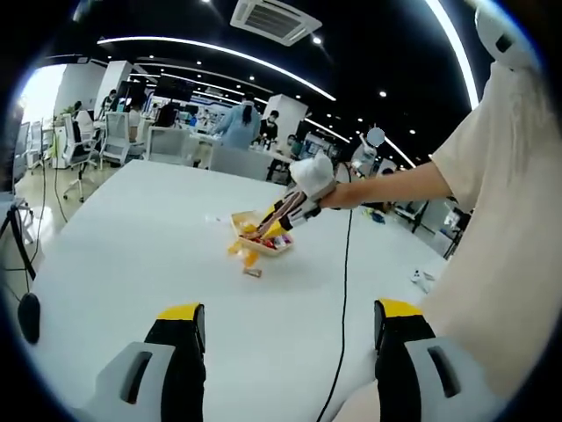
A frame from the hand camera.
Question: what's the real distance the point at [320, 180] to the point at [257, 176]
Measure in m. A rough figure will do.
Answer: 1.13 m.

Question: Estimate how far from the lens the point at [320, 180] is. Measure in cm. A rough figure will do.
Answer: 33 cm.

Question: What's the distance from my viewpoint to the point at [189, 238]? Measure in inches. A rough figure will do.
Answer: 17 in.

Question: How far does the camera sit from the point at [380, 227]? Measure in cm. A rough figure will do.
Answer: 129 cm.

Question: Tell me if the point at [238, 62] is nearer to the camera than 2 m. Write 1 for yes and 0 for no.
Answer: 0

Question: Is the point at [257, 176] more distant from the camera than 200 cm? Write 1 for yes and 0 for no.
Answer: 0

